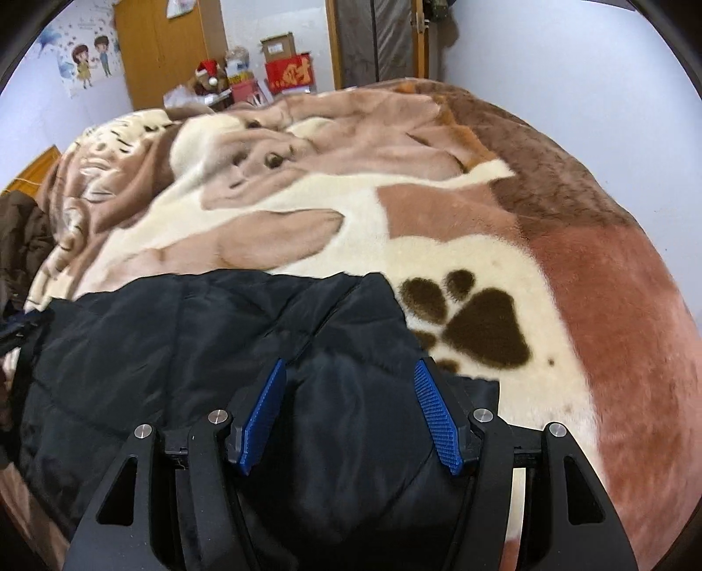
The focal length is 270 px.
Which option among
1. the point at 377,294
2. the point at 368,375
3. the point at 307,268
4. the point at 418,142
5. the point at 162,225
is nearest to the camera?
the point at 368,375

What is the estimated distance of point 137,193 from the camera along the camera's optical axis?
42.0cm

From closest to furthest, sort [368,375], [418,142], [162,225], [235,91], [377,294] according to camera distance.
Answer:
[368,375] → [377,294] → [162,225] → [418,142] → [235,91]

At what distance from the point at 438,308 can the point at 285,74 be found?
99.33 inches

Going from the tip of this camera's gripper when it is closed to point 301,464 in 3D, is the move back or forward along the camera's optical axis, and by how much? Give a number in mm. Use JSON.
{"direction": "back", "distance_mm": 35}

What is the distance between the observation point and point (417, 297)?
0.228m

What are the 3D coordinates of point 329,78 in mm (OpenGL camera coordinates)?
(-184, 2002, -1905)

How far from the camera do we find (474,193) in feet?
0.963

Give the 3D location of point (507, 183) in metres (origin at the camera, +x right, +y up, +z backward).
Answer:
(0.205, 0.144, -0.284)

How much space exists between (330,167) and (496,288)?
310mm

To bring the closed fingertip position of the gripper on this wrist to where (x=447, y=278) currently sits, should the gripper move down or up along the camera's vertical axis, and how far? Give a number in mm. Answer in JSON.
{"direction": "up", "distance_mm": 51}

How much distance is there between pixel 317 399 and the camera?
0.381ft

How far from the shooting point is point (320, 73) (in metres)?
1.837

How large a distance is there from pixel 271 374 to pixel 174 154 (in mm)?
590

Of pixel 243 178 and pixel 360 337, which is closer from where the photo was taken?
pixel 360 337

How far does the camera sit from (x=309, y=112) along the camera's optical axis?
493 millimetres

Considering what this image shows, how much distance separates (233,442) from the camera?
6.5 cm

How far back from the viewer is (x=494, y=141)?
35.2 centimetres

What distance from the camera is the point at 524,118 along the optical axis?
3.289 ft

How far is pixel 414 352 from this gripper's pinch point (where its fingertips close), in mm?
32

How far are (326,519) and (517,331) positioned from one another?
0.188 m

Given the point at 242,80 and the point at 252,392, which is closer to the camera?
the point at 252,392

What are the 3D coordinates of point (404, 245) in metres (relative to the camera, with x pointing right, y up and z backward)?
(0.055, 0.050, -0.261)

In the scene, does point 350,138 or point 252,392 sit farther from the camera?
point 350,138

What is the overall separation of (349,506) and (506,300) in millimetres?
198

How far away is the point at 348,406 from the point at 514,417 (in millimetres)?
127

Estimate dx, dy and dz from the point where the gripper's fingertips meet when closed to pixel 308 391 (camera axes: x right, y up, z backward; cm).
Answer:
(-2.0, -0.8, 0.9)
